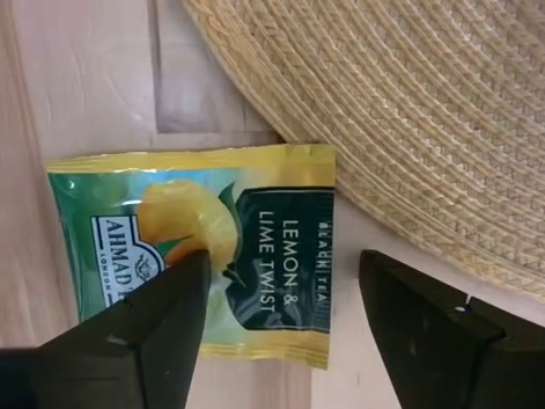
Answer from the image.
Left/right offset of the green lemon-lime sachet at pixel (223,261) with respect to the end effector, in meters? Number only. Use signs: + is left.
+0.02
